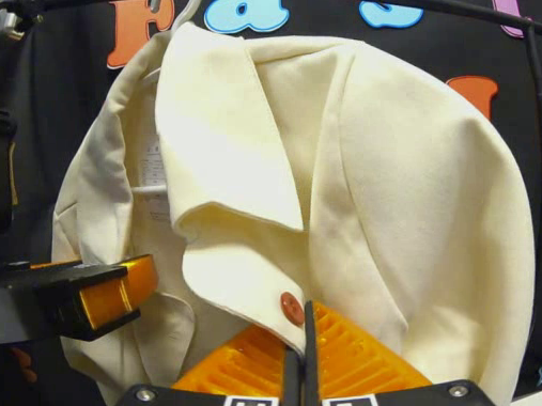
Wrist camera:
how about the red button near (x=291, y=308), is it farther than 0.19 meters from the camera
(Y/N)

N

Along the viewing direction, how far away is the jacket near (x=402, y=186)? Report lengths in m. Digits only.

0.140

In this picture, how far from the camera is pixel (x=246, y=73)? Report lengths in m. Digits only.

0.185

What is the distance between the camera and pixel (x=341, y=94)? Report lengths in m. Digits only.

0.148

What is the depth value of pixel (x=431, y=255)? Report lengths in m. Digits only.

0.142

